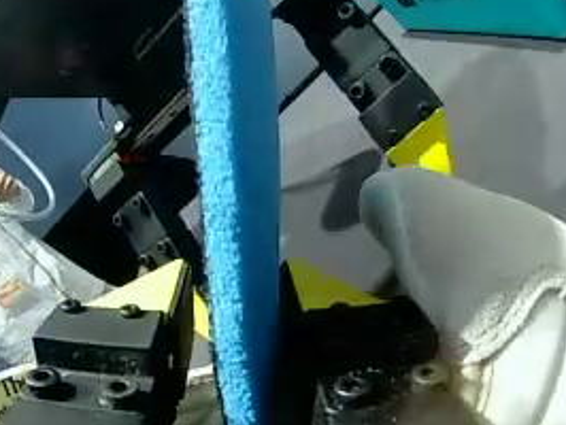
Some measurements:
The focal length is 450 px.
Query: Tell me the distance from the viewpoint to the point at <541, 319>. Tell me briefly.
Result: Roughly 3.0 in.
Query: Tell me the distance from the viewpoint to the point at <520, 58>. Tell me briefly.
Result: Roughly 12.0 in.
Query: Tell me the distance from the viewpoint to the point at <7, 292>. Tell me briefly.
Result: Roughly 41.1 in.
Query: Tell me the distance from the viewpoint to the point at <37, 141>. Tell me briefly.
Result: Roughly 93.6 in.
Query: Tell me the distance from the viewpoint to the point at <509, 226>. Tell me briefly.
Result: Roughly 3.4 in.
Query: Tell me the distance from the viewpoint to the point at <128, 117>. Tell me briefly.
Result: Roughly 6.9 in.
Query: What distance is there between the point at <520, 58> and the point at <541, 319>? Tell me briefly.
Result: Around 11.8 in.
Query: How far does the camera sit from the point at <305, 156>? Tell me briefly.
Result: 23.1 in, roughly.
